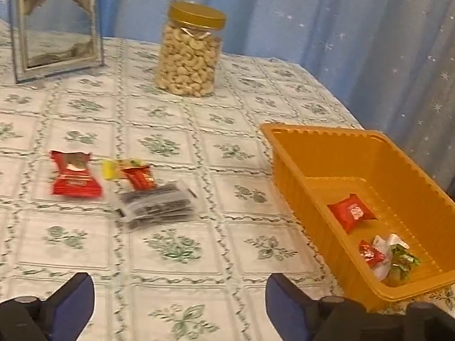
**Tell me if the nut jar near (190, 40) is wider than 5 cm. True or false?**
True

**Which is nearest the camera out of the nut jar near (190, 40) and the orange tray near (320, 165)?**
orange tray

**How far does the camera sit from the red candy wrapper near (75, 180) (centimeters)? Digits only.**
39.8

